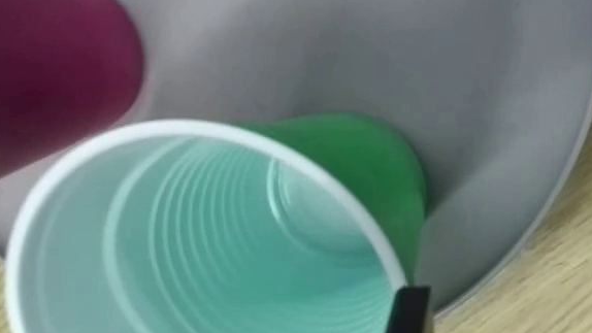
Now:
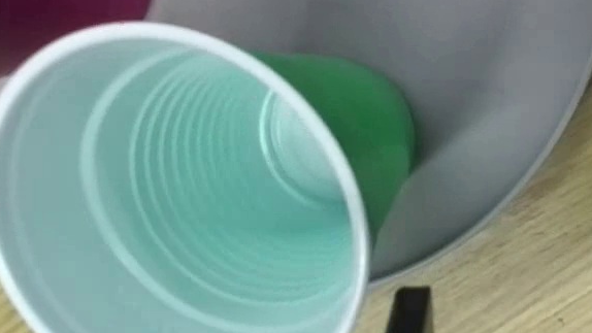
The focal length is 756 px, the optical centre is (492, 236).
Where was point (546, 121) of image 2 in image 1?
[555, 152]
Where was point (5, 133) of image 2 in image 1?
[30, 245]
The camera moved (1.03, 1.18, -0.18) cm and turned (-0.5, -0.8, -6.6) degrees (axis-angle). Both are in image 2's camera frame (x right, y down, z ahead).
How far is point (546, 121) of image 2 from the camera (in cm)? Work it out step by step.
Match in image 1: (555, 152)
Lens distortion: small
Without the rotation = (555, 152) rotated by (0.5, 0.8, 6.6) degrees = (575, 154)
Parallax in y = 154 - 121 = 33 px
Pixels from centre = 154 - 236 = -82 px
Depth = (focal length × move down - pixels from centre × move ahead) / parallax = (756 × 1.18 - (-82) × (-0.18)) / 33 = (892.08 - 14.76) / 33 = 877.32 / 33 = 26.6 cm
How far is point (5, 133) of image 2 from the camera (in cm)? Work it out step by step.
Match in image 1: (30, 245)
Lens distortion: small
Without the rotation = (30, 245) rotated by (0.5, 0.8, 6.6) degrees = (47, 186)
Parallax in y = 186 - 133 = 53 px
Pixels from centre = 186 - 236 = -50 px
Depth = (focal length × move down - pixels from centre × move ahead) / parallax = (756 × 1.18 - (-50) × (-0.18)) / 53 = (892.08 - 9) / 53 = 883.08 / 53 = 16.7 cm
